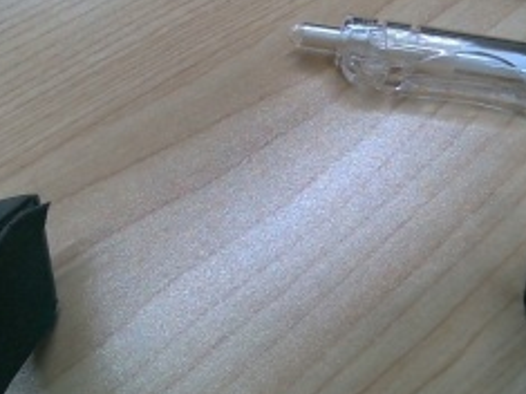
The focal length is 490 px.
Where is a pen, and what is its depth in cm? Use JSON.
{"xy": [419, 61], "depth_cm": 11.2}
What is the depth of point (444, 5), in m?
0.129
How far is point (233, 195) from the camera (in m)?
0.106
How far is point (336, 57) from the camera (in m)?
0.116
